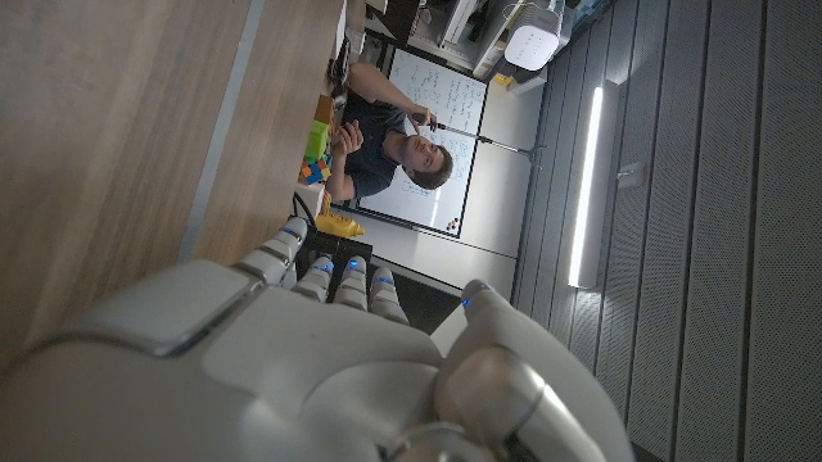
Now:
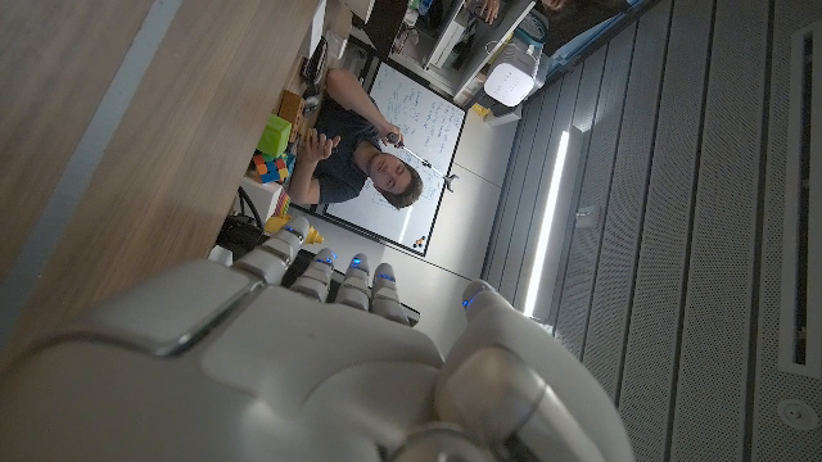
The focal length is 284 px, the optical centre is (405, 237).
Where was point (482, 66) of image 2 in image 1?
[500, 32]
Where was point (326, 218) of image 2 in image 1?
[360, 212]
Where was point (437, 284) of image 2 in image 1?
[473, 264]
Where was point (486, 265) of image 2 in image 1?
[522, 239]
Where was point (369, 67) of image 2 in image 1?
[384, 55]
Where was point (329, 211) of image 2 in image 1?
[362, 204]
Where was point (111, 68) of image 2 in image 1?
[216, 105]
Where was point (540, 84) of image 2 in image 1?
[565, 40]
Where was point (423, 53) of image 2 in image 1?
[437, 31]
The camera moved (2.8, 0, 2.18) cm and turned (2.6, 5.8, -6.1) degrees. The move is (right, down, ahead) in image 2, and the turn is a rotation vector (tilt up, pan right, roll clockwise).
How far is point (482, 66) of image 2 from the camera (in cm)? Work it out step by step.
Match in image 1: (500, 32)
Lens distortion: small, but non-square pixels can throw off triangulation
Depth ≈ 213.9 cm
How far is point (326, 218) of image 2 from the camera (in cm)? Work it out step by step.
Match in image 1: (360, 212)
Lens distortion: small
Corrected for the turn = (360, 212) rotated by (-2.6, -5.8, 6.1) degrees = (333, 218)
Parallax in x = 333 - 326 = 7 px, too small to triangulate
Depth ≈ 202.8 cm
